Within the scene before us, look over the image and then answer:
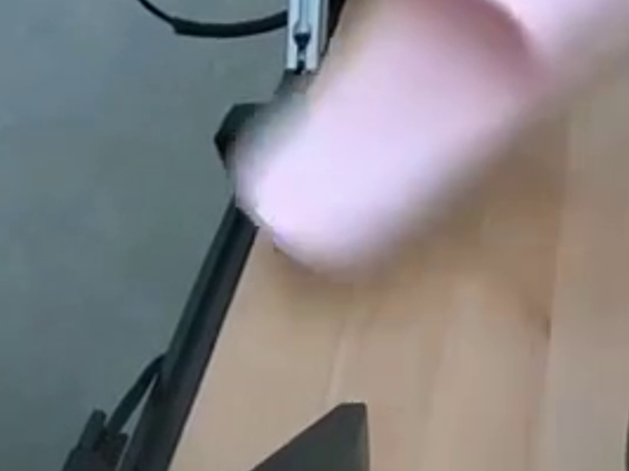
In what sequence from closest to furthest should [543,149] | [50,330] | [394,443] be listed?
[394,443] → [543,149] → [50,330]

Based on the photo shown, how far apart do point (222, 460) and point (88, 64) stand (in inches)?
75.97

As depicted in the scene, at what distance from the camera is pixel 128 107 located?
196.8cm

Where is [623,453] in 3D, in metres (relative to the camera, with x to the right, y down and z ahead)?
(0.125, 0.088, 0.291)

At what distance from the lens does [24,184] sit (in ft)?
6.037

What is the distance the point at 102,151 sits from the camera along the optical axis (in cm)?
187.1

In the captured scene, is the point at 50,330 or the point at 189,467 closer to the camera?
the point at 189,467

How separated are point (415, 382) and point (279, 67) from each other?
0.801ft

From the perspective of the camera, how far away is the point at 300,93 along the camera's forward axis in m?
0.467

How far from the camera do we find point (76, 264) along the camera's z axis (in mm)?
1649

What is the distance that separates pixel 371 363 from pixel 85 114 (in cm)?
176.0

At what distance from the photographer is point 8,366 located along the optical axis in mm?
1510

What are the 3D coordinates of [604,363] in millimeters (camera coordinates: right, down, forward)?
(127, 56, 319)

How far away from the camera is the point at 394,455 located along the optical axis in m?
0.310

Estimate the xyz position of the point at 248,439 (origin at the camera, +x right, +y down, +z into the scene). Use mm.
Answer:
(-27, 87, 328)

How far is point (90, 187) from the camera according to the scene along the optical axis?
1798mm

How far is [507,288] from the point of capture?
355 mm

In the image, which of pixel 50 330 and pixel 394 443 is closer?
pixel 394 443

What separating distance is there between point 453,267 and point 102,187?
1.521 m

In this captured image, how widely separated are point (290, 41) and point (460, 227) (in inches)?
7.13

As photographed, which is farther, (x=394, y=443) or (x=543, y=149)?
(x=543, y=149)

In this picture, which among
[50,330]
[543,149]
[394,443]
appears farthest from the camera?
[50,330]
